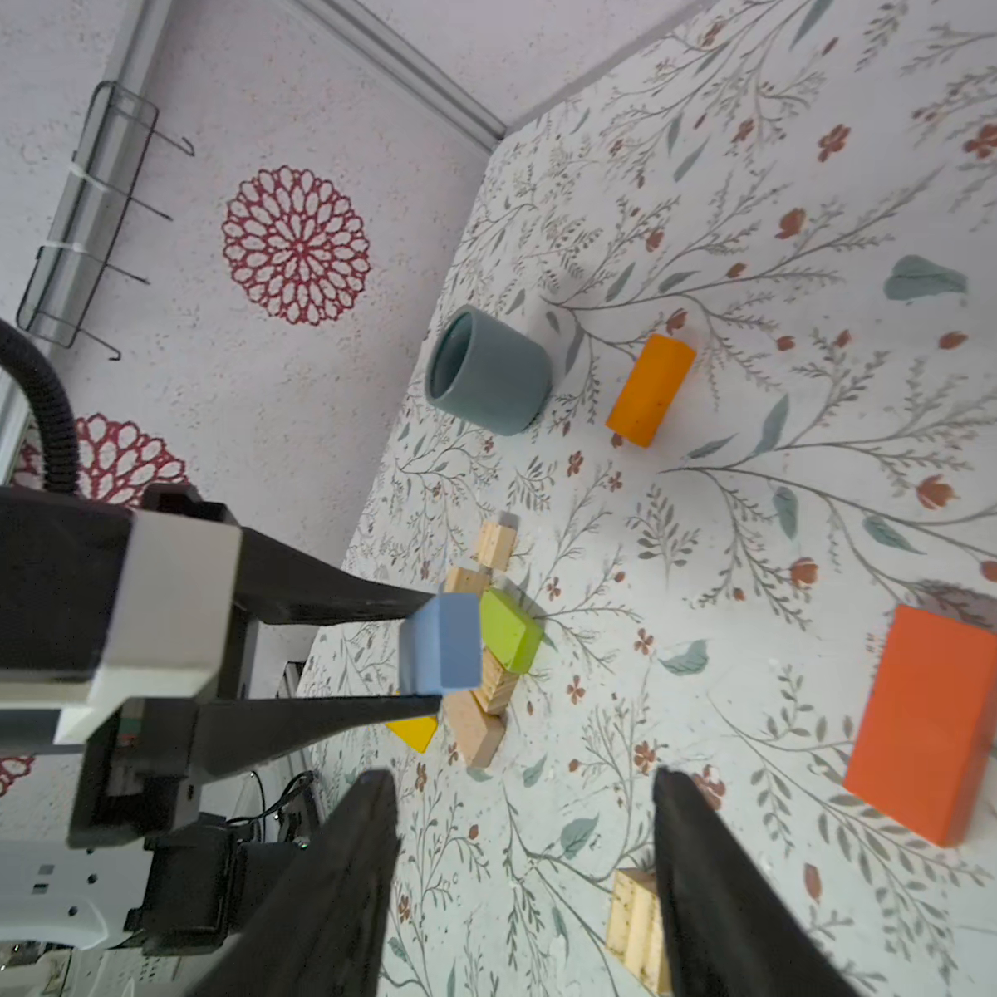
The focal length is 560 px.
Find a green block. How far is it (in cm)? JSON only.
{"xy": [510, 633], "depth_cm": 35.6}
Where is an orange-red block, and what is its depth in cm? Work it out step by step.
Pixel: (925, 720)
Endpoints: (899, 823), (960, 622)
Apparent size = √((960 - 899)² + (823 - 622)²) = 210 px
Physical size ≈ 6.0 cm
Distance from the camera = focal length × physical size / apparent size = 560 × 6.0 / 210 = 16.0 cm
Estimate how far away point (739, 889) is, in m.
0.067
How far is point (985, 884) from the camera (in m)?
0.159
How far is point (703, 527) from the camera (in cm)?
27.5
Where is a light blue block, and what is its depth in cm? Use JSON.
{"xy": [444, 641], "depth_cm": 18.6}
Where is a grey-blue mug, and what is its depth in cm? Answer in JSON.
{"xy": [489, 371], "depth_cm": 39.6}
